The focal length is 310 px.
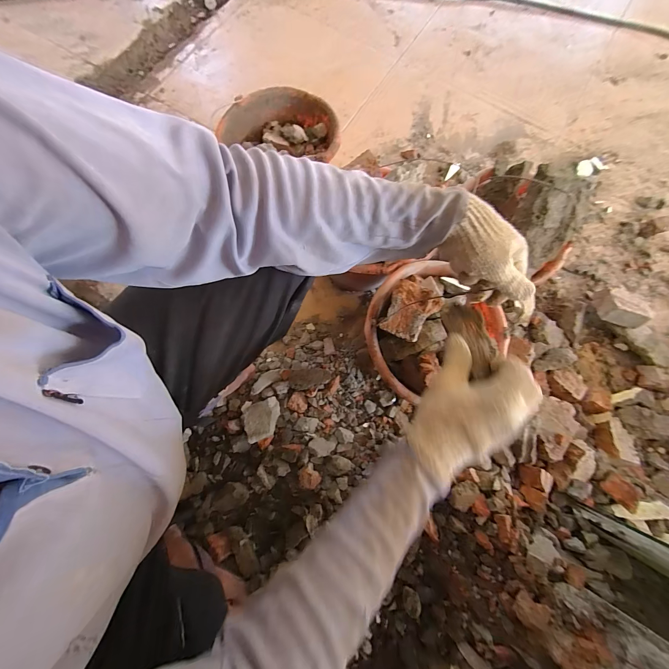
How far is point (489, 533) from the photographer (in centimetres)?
52.2

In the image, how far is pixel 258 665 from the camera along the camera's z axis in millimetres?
213

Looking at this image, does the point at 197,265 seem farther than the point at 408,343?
No

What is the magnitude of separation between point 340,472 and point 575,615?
1.300 ft

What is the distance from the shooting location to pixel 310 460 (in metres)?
0.576

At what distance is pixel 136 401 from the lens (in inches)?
10.30

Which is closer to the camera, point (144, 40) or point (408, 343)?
point (408, 343)

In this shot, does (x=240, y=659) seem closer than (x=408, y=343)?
Yes

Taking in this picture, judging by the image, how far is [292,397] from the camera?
24.22 inches

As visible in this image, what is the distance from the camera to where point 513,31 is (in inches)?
35.66

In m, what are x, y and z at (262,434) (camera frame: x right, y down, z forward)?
(-0.136, 0.189, 0.581)

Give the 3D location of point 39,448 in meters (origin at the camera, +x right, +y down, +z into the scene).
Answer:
(-0.176, 0.068, 0.183)

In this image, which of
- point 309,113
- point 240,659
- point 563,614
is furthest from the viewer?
point 309,113

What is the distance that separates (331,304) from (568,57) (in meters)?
1.015

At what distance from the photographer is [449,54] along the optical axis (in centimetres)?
89.9

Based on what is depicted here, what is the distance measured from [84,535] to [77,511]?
16 mm

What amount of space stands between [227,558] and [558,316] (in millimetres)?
816

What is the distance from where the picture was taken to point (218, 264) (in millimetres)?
283

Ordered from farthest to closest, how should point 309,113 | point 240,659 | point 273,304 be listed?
point 309,113, point 273,304, point 240,659

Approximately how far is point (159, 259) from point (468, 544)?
2.056 feet

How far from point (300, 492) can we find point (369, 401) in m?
0.216

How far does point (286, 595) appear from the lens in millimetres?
251

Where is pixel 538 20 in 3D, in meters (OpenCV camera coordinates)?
(0.613, -0.943, 0.923)
